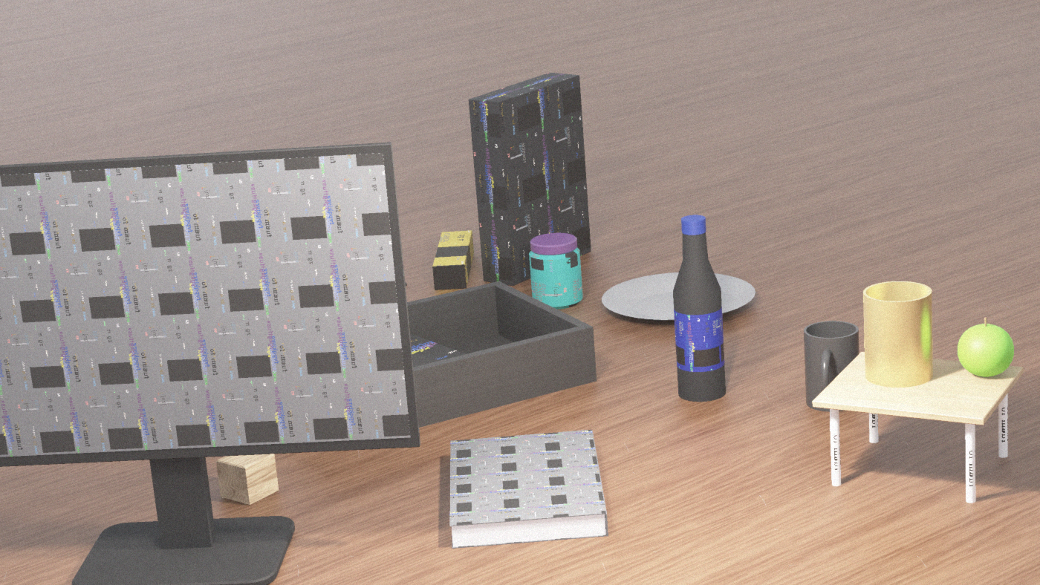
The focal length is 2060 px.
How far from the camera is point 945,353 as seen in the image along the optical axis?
2.687m

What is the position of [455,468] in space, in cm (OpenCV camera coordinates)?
(-7.4, 20.2, 236.4)

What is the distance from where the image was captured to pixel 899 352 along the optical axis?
89.62 inches

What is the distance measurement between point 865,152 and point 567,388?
1.252 meters

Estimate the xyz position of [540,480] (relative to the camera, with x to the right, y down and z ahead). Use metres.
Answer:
(0.023, 0.211, 2.310)

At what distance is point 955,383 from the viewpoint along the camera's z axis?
2288 mm

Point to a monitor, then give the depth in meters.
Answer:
[201,333], 2.159 meters

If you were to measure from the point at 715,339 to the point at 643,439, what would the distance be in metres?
0.176

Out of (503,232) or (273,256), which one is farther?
(503,232)

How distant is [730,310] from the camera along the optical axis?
286.0 cm

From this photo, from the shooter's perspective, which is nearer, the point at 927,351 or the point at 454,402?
the point at 927,351

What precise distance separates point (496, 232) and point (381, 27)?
2.331m

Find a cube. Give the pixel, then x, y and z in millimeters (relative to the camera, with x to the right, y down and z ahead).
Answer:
(247, 477), at (-312, 213, 2363)

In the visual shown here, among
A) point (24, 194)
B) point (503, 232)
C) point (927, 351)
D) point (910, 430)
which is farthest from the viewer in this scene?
point (503, 232)

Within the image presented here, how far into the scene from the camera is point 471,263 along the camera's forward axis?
322.3cm

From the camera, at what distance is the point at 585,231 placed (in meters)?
3.229

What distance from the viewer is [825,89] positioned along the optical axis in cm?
423.6

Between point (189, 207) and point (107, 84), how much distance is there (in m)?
2.844

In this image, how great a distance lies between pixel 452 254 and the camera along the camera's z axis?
3.155 m
